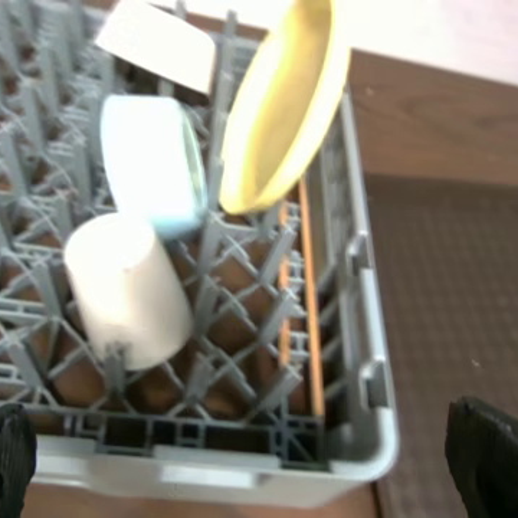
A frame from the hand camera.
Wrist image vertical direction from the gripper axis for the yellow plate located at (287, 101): Up
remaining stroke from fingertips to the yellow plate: 13.2 inches
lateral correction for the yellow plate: Right 1.7 inches
